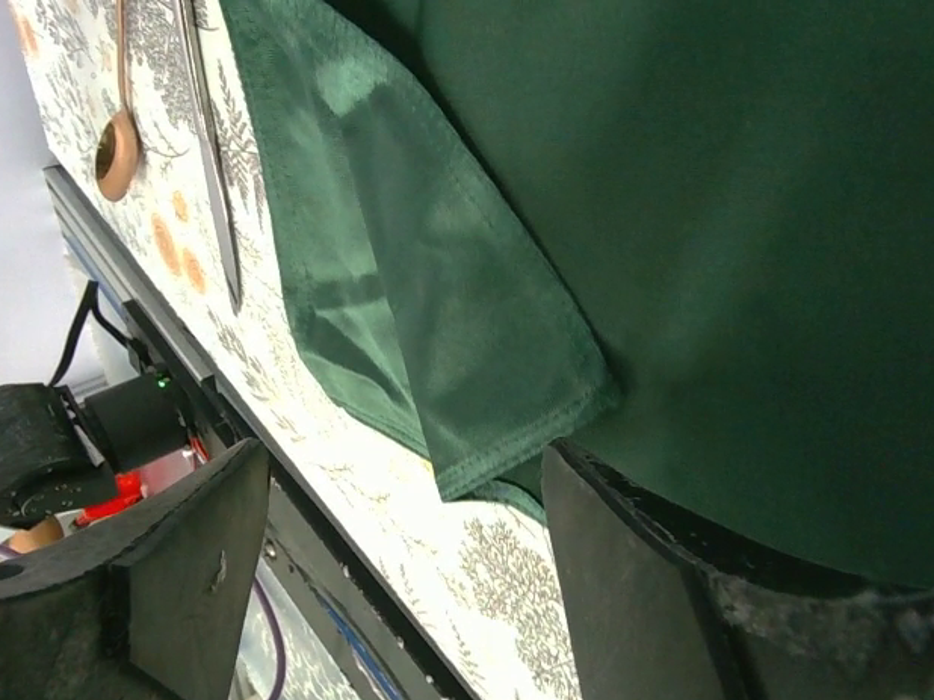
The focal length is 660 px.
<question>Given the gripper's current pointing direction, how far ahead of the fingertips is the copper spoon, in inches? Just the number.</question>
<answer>10</answer>
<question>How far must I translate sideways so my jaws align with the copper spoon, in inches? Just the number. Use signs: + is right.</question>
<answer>-6</answer>
